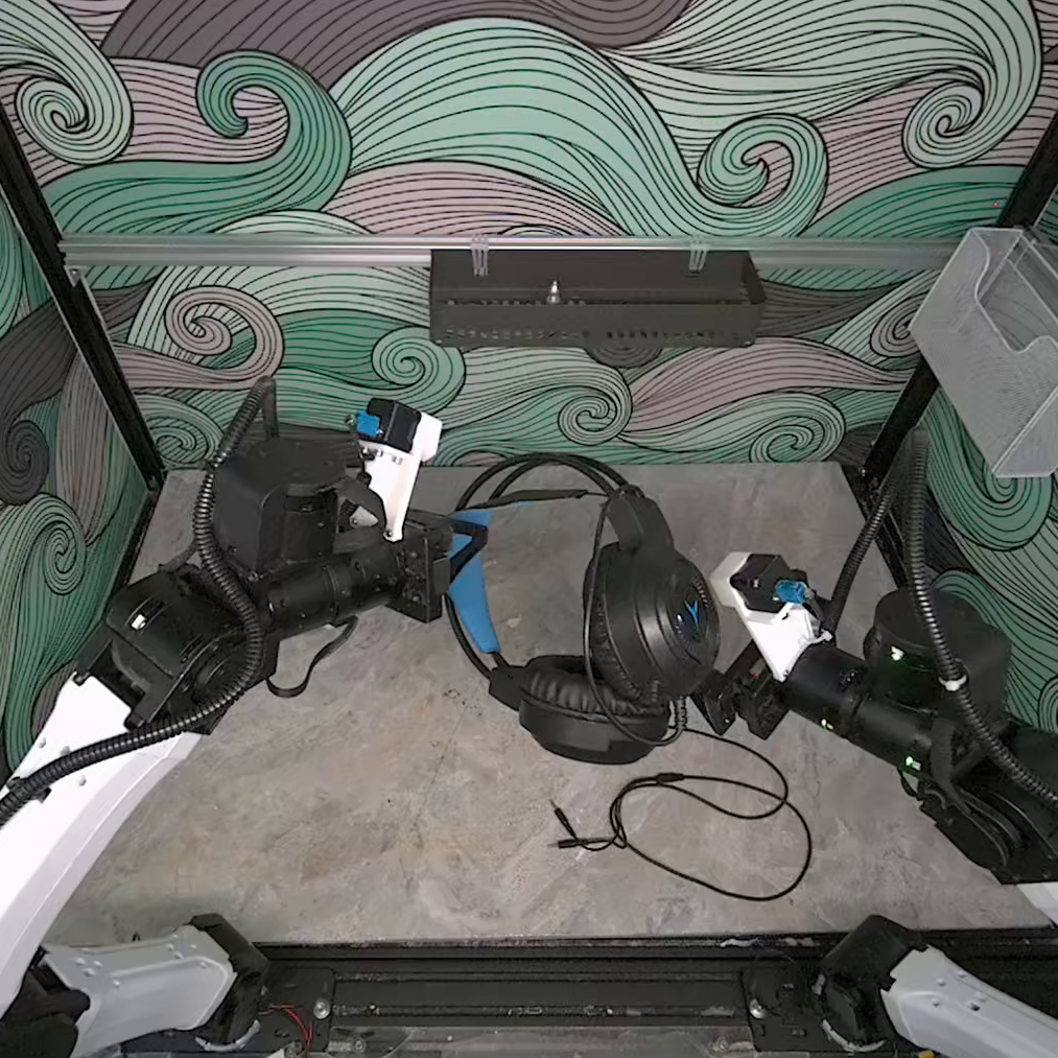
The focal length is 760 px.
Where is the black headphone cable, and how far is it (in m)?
(615, 843), 0.854 m
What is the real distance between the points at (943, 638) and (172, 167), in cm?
94.3
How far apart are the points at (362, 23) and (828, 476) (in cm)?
95.0
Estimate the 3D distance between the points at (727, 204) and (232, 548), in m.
0.818
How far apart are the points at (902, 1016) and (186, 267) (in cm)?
113.1
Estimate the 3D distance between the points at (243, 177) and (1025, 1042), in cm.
111.8
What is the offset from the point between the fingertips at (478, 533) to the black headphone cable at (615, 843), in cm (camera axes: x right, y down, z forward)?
15.3, 34.9, 24.8
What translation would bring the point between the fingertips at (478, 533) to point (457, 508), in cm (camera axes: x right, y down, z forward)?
-1.6, -1.9, -2.6
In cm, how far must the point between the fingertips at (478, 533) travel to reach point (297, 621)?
18.4
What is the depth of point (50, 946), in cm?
49.6
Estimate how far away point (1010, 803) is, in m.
0.426
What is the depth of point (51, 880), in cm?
38.9
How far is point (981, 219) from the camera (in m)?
0.970
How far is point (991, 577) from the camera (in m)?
1.021
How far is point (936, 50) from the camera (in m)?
0.821
